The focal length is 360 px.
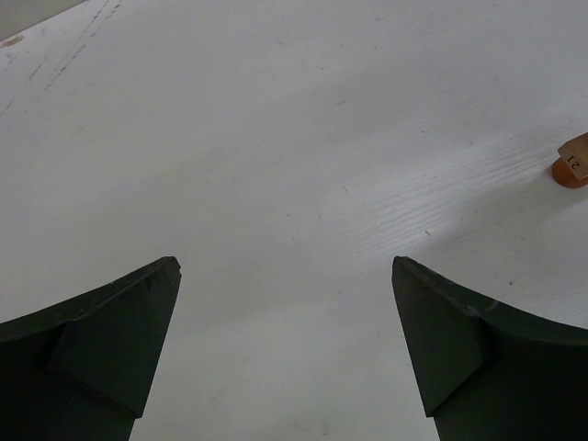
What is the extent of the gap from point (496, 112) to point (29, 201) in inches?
18.78

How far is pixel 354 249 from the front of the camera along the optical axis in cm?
31.0

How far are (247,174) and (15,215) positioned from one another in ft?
0.86

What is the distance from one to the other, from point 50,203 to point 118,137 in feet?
0.33

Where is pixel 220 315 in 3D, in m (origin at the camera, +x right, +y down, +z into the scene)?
(-0.068, 0.079, 0.317)

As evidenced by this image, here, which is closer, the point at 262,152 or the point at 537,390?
the point at 537,390

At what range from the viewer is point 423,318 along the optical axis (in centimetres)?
11.5

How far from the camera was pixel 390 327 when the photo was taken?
0.29 metres

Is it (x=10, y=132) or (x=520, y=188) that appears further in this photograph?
(x=10, y=132)

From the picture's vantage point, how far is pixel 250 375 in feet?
0.99

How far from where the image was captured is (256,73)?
1.216 ft

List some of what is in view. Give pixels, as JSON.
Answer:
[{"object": "orange round", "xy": [570, 173]}]

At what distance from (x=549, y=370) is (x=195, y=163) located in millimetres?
344

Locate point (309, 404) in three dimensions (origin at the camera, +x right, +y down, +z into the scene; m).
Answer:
(0.010, 0.144, 0.287)

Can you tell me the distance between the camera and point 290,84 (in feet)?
1.18

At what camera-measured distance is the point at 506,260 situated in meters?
0.28

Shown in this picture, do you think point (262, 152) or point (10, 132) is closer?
point (262, 152)

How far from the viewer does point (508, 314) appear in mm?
84
